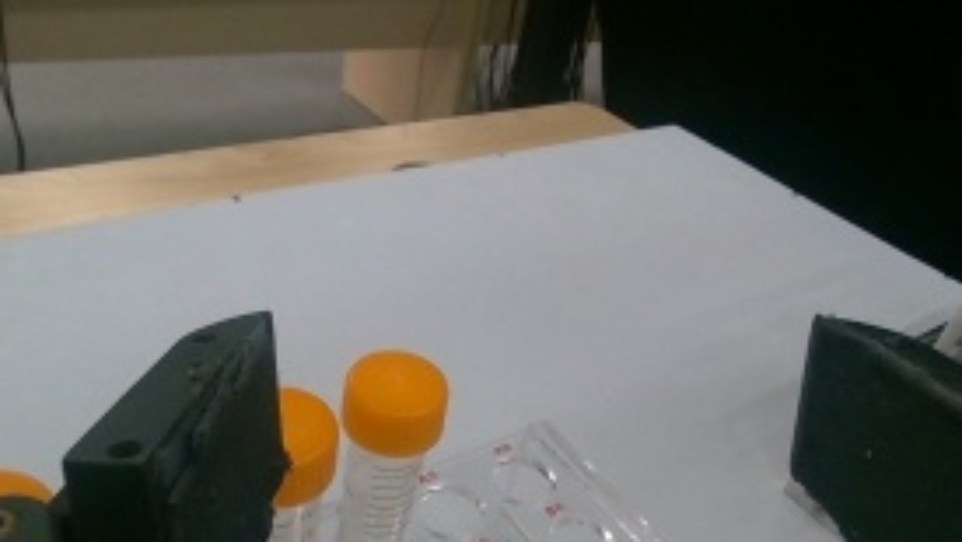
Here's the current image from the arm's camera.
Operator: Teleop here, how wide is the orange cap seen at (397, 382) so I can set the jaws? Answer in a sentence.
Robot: Measured across, the orange cap seen at (397, 382) comes to 20 millimetres.
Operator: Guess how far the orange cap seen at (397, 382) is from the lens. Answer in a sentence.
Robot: Judging by eye, the orange cap seen at (397, 382) is 152 millimetres from the camera.
